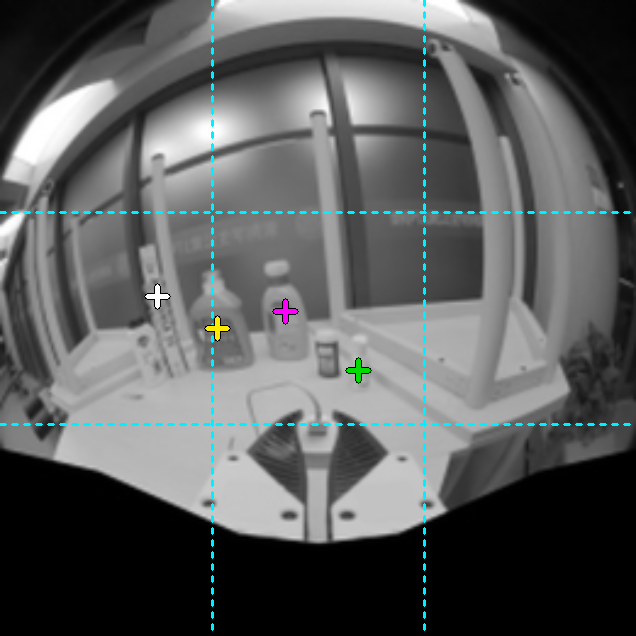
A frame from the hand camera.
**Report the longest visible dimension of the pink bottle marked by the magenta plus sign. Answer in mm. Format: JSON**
{"estimate_mm": 273}

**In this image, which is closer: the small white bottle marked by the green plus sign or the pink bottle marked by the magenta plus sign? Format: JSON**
{"estimate": "small white bottle"}

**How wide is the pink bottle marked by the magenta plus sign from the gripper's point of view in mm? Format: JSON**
{"estimate_mm": 112}

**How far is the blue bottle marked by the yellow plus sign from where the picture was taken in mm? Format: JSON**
{"estimate_mm": 636}

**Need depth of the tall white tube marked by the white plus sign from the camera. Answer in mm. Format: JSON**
{"estimate_mm": 567}

